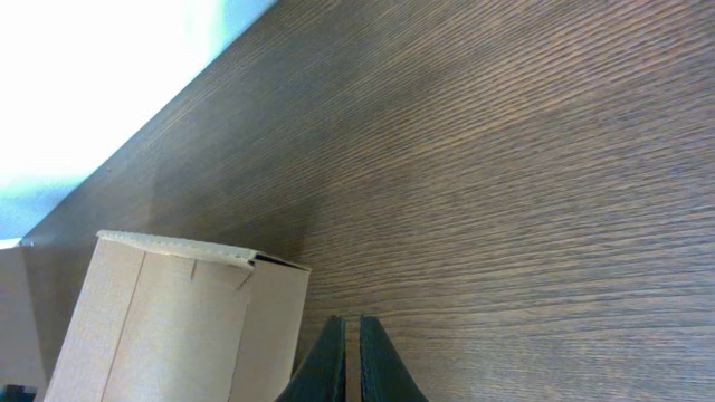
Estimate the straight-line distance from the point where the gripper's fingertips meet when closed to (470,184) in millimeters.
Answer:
125

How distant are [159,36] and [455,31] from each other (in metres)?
0.230

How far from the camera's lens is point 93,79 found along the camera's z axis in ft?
1.041

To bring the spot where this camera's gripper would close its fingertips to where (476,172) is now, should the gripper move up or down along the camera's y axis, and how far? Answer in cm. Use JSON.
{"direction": "up", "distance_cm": 4.9}

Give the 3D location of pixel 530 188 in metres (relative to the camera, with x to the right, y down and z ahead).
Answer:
(0.086, -0.006, 0.176)

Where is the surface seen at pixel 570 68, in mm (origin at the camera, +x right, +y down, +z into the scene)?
(98, -59, 162)

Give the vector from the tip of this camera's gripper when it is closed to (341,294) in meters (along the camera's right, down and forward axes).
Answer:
(-0.009, 0.031, 0.159)

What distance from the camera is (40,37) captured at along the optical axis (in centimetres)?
25.5

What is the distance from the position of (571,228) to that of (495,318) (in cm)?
6.1

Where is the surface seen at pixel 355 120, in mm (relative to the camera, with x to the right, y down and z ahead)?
(1, -52, 235)

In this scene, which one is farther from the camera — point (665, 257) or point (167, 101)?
point (167, 101)

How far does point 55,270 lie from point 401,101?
30.24 inches

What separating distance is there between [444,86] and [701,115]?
0.353 feet

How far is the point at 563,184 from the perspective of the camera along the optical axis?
0.550 feet

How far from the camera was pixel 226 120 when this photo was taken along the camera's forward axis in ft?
1.046

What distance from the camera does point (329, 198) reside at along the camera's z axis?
25.4cm

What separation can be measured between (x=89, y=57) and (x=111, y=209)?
10.44 inches

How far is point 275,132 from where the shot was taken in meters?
0.282

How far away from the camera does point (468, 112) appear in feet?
0.628

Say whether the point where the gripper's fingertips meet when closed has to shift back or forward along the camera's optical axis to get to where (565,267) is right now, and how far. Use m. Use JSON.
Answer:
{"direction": "forward", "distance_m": 0.075}

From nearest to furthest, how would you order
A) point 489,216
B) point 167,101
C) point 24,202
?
1. point 489,216
2. point 167,101
3. point 24,202

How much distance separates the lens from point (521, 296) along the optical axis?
0.599 ft

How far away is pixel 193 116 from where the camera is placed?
35.1 centimetres

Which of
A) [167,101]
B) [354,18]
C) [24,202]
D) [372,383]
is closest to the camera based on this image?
[372,383]

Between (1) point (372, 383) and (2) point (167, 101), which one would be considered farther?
(2) point (167, 101)

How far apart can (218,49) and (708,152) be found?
0.330 meters

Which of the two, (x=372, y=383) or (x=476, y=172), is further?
(x=476, y=172)
